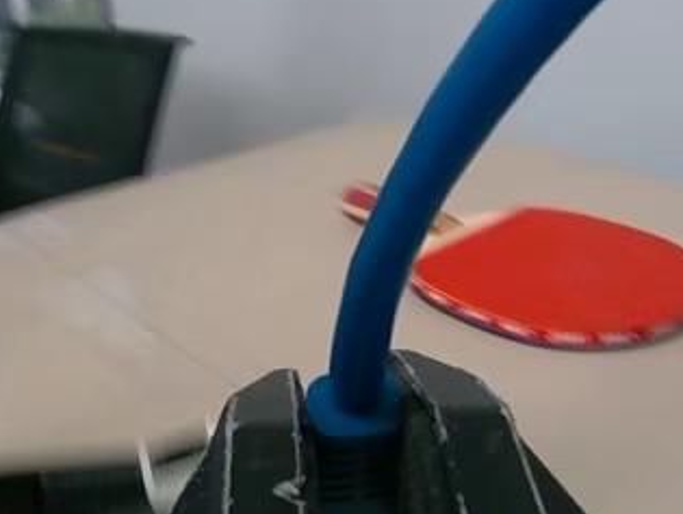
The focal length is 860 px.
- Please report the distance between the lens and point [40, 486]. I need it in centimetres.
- I'd estimate 19.5 cm.
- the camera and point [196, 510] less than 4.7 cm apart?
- no
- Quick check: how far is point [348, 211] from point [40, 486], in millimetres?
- I'd say 428 mm.
